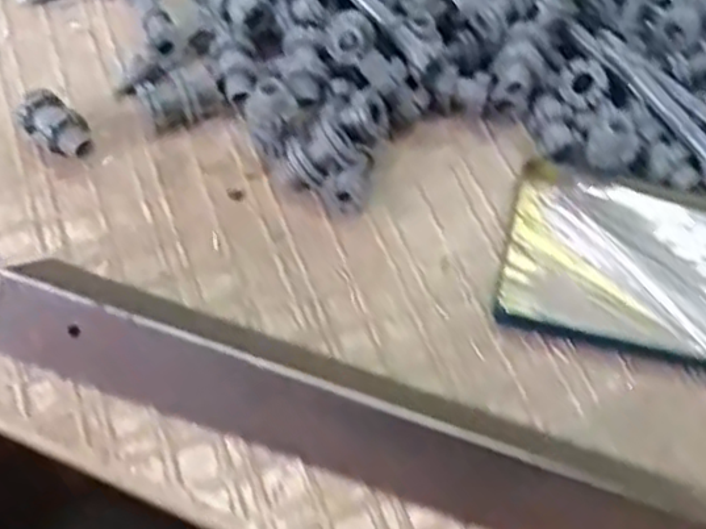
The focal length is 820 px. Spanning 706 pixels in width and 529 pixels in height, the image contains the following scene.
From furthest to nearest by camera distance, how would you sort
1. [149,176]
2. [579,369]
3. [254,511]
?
[149,176], [579,369], [254,511]

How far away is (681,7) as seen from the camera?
44.0cm

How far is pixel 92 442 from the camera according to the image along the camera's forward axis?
1.115 ft

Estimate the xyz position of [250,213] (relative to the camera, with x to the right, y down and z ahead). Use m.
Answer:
(-0.049, -0.024, 0.404)

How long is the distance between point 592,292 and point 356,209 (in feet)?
0.400

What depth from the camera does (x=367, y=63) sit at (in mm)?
422

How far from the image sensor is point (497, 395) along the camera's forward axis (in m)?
0.354

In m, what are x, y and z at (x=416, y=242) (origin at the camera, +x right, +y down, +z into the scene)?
(0.031, -0.010, 0.397)

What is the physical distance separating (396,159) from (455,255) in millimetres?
66

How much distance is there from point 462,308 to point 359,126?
10.4 cm

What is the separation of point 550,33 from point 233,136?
17.6cm

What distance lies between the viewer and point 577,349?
0.370m

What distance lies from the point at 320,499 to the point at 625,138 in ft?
0.752

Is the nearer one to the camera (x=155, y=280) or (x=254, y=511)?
(x=254, y=511)

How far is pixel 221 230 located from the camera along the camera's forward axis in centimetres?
40.0

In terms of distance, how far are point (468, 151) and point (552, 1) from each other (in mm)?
90

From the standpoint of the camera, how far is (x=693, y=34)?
43.6 centimetres

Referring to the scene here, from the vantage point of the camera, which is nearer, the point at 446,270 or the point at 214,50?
the point at 446,270

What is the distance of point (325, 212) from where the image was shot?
0.408 m

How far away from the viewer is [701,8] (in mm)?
439

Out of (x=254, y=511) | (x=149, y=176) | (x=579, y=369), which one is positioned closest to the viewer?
(x=254, y=511)

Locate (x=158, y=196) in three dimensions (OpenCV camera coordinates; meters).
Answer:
(-0.095, -0.033, 0.413)
